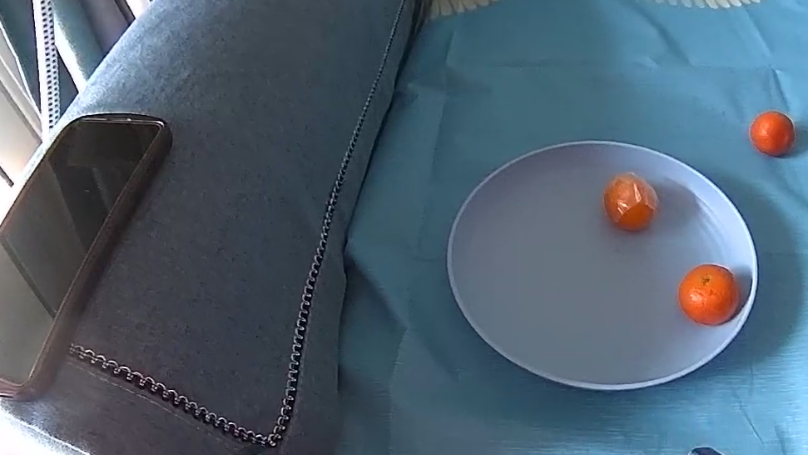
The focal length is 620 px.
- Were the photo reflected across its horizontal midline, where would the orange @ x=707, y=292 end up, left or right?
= right
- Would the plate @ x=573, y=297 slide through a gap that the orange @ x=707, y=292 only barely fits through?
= no
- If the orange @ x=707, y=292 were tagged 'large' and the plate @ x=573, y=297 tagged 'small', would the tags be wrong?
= yes
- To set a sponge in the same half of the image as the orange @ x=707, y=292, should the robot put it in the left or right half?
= right
